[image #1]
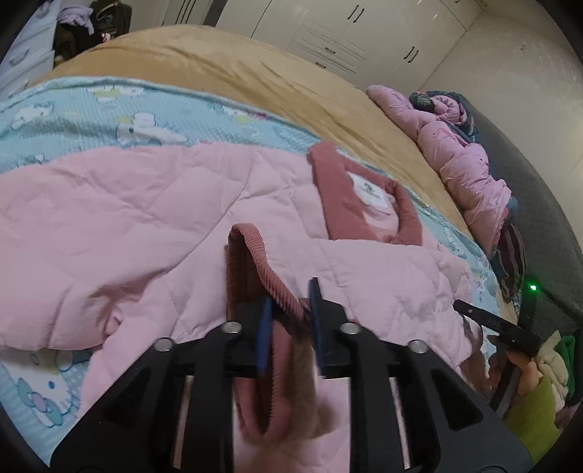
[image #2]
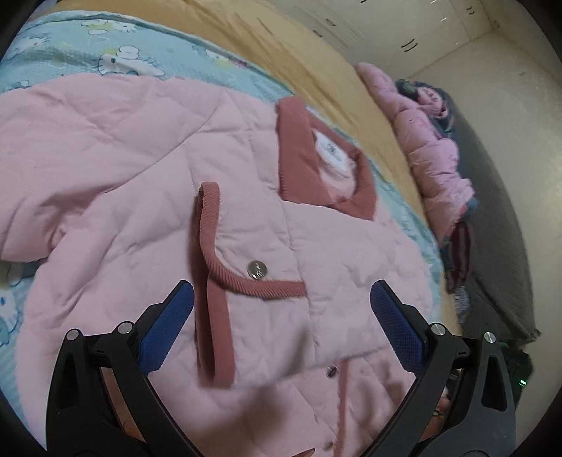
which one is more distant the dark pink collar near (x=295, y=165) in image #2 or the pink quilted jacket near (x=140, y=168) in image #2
The dark pink collar
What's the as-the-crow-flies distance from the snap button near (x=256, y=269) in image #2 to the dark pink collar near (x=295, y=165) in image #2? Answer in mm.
Approx. 139 mm
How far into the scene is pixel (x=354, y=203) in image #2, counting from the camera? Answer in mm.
Approx. 309 mm
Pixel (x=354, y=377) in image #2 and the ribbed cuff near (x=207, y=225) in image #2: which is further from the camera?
Pixel (x=354, y=377) in image #2
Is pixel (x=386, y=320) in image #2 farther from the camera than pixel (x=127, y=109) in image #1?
No
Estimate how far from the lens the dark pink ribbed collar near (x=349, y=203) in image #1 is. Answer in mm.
Approx. 263 mm
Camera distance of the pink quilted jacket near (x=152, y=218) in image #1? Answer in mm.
Approx. 141 mm
